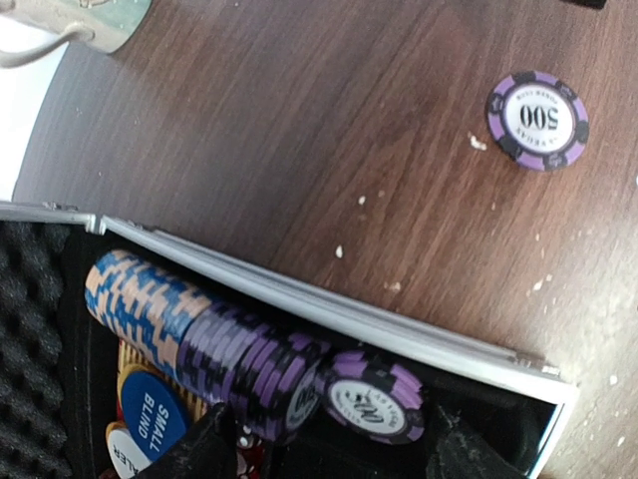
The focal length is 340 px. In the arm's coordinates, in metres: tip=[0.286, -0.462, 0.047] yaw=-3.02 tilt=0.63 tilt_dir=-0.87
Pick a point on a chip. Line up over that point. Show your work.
Chip: at (536, 117)
Where the gripper would land: (341, 413)
Offset right in the picture ≈ 0.070 m
Offset up in the picture ≈ 0.101 m
Picture right, in the arm's axes = (cos(yaw), sin(yaw)) = (cos(-3.02), sin(-3.02)) = (-0.993, -0.121)
Picture up, in the arm's axes = (-sin(yaw), cos(yaw)) = (0.121, -0.993)
Move = offset right × picture right + offset up × picture up = 0.070 × (-0.993, -0.121) + 0.101 × (0.121, -0.993) = (-0.057, -0.109) m
New position = tip + move = (0.286, -0.462) + (-0.057, -0.109) = (0.229, -0.571) m
Length of the move = √((-0.057)² + (-0.109)²) = 0.123 m
Lined up before moving (within 0.02 m)? 0.123 ≥ 0.02, so no
